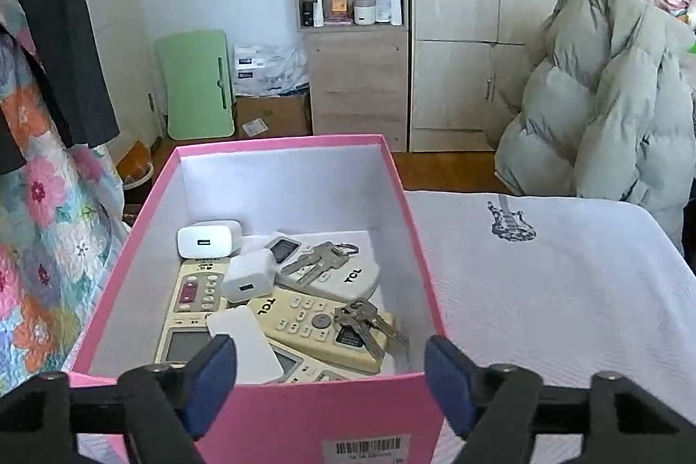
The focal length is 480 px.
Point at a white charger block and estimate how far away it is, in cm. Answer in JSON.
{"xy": [249, 277], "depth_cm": 41.0}
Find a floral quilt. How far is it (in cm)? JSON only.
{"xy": [22, 248], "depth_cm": 94.1}
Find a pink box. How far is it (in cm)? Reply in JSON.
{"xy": [324, 183], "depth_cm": 48.5}
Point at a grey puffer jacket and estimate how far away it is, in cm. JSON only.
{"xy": [602, 125], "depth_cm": 86.4}
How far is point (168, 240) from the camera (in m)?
0.429
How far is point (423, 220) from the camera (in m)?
0.528
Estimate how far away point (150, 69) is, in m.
2.434
